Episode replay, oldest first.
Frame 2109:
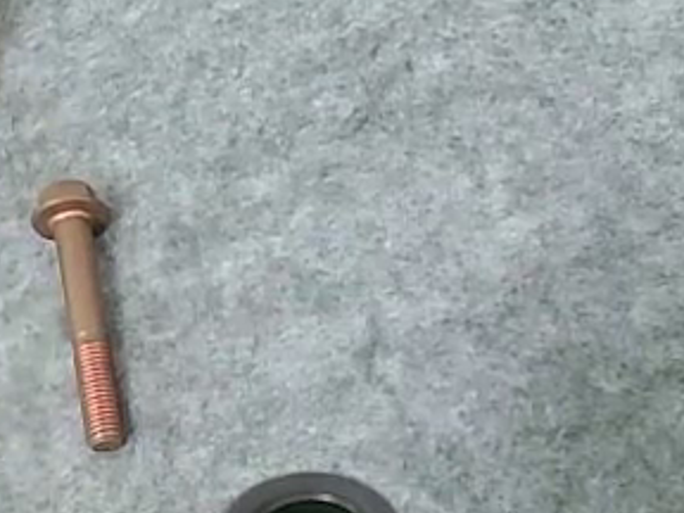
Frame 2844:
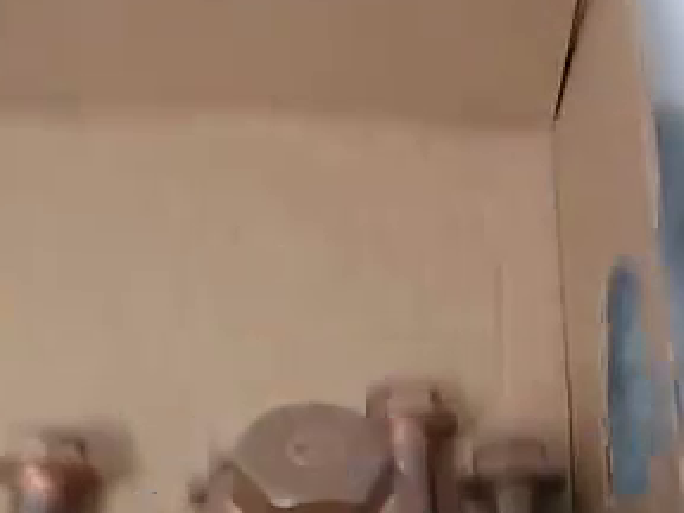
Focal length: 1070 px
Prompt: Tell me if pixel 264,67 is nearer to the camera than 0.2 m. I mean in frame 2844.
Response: no

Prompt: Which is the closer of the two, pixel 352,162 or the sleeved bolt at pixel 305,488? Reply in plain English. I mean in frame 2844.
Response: Of pixel 352,162 and the sleeved bolt at pixel 305,488, the shallower in depth is the sleeved bolt at pixel 305,488.

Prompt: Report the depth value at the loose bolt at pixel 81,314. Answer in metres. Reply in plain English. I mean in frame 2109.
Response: Relative to the camera, the loose bolt at pixel 81,314 sits at a depth of 0.279 m.

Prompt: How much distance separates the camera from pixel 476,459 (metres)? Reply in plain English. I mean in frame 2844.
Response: From the lens, pixel 476,459 is about 0.221 m away.

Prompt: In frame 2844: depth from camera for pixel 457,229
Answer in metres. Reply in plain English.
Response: Judging by eye, pixel 457,229 is 0.264 m from the camera.

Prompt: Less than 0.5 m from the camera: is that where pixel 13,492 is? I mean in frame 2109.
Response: yes

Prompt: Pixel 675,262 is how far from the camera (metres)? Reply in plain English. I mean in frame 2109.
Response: The depth at pixel 675,262 is 0.245 m.

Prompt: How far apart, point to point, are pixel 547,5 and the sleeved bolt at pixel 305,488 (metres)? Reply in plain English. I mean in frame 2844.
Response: Pixel 547,5 and the sleeved bolt at pixel 305,488 are 0.167 m apart.

